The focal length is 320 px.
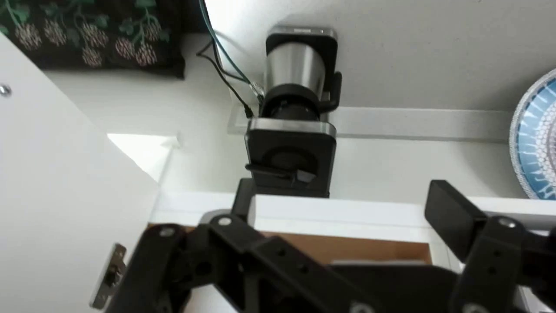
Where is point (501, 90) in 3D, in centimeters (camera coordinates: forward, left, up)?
(84.9, -58.9, 18.0)

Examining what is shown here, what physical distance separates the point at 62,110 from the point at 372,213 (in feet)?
1.146

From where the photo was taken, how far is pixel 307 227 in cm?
39.3

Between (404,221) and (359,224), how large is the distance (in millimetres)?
54

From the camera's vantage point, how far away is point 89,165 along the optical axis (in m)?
0.319

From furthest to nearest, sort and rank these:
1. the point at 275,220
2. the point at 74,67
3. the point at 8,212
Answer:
1. the point at 74,67
2. the point at 275,220
3. the point at 8,212

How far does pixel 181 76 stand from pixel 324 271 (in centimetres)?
112.4

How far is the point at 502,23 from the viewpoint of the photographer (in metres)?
0.704

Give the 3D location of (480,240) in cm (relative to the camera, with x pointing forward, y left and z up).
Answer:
(9.9, -6.2, -2.6)

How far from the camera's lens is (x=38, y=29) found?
1044 mm

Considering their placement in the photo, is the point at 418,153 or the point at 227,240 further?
the point at 418,153

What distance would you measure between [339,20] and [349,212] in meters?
0.519

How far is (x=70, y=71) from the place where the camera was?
1173 mm

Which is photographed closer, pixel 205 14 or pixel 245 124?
pixel 205 14

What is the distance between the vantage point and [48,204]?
0.905 feet

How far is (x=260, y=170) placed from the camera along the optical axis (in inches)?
25.52

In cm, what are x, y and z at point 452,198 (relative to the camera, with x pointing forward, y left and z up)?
(13.7, -7.4, -1.7)

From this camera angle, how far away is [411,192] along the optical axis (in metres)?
0.813

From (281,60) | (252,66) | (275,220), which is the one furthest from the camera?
(252,66)

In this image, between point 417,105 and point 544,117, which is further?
point 417,105

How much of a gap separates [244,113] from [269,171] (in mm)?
366

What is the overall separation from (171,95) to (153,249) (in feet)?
3.432

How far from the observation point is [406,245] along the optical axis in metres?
0.385
